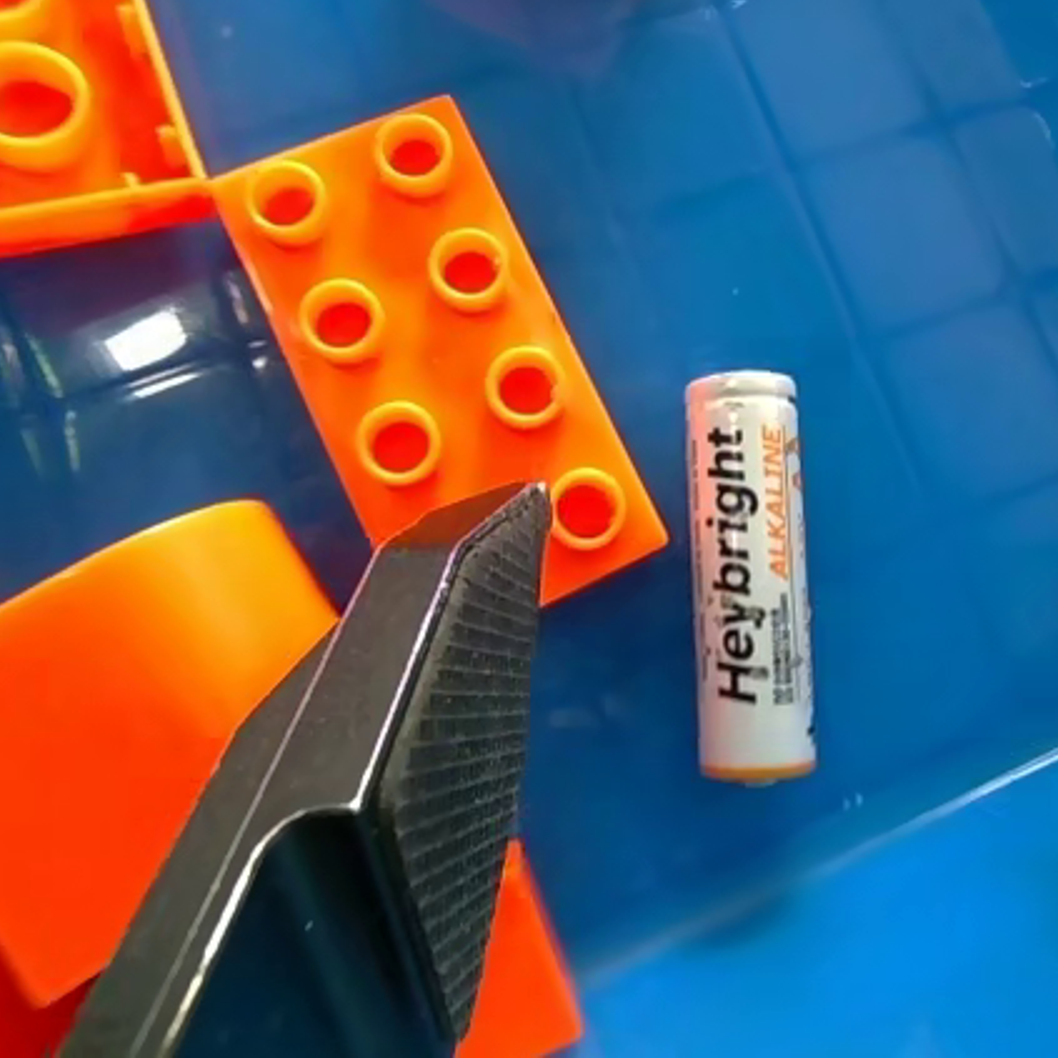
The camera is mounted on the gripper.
Input: Tell me the width of the battery at (754, 574) in the real world.
Output: 0.014 m
Input: How much distance separates the camera from the orange eight-stud brick at (436, 323)?
Output: 0.114 m
Input: Depth to the battery at (754, 574), please.
Output: 0.120 m
Input: How long is it, the battery at (754, 574)?
Output: 0.049 m
Input: How far is the battery at (754, 574) from the orange eight-stud brick at (436, 323)?
Output: 0.048 m
